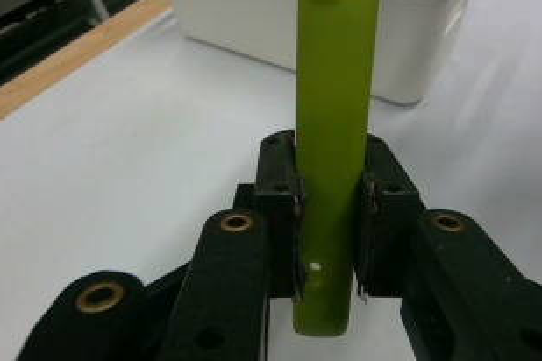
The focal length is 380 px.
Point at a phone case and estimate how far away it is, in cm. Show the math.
Position in the image: (335, 116)
Endpoints: (294, 137), (364, 138)
Size in the image = √((364 − 294)² + (138 − 137)²) = 70 px
Actual size ≈ 1.6 cm
Depth = focal length × actual size ÷ size in the image = 380 × 1.6 ÷ 70 = 8.7 cm
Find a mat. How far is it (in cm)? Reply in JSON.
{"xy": [88, 158], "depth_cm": 30.0}
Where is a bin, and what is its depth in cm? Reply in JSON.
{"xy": [263, 0], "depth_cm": 29.4}
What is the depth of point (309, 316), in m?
0.102
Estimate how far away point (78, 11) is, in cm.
186.6
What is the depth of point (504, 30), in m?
0.349
